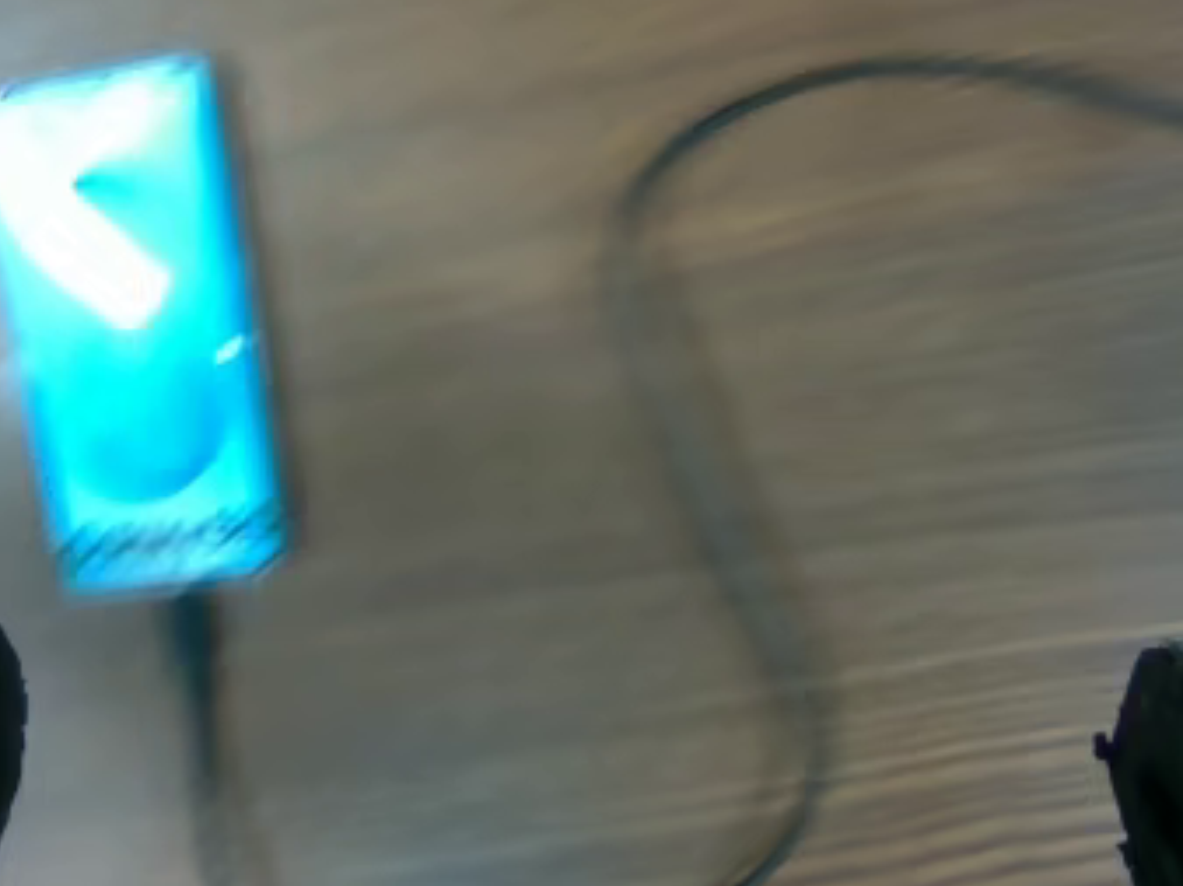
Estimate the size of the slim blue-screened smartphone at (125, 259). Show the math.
Physical span ≈ 14.7 cm
Opposite edges: (88, 73), (190, 581)
Span in pixels = √((190 - 88)² + (581 - 73)²) = 518 px
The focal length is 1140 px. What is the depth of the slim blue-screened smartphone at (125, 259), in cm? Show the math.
Distance from the camera = focal length · physical span / span in pixels = 1140 · 14.7 / 518 = 32.4 cm
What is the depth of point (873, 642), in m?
0.31
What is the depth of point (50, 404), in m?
0.33
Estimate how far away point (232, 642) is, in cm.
33.0
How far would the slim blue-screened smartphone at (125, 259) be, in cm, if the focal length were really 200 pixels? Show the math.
Distance from the camera = focal length · physical span / span in pixels = 200 · 14.7 / 518 = 5.7 cm
